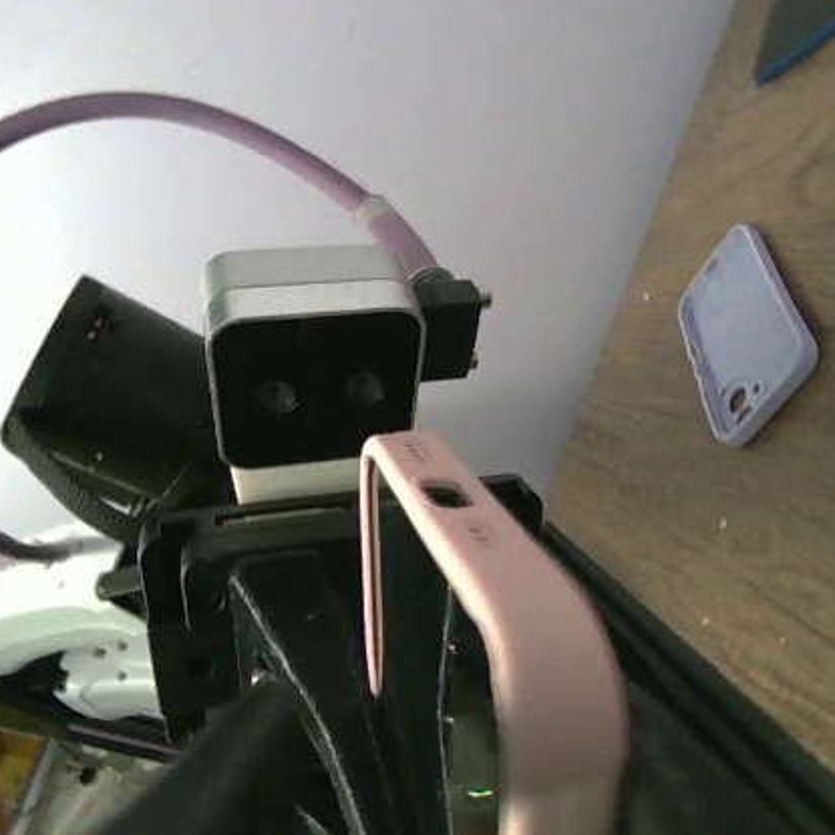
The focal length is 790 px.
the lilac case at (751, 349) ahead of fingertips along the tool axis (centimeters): 37.3
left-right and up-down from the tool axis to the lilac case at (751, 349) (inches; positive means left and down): (-7.1, 2.9)
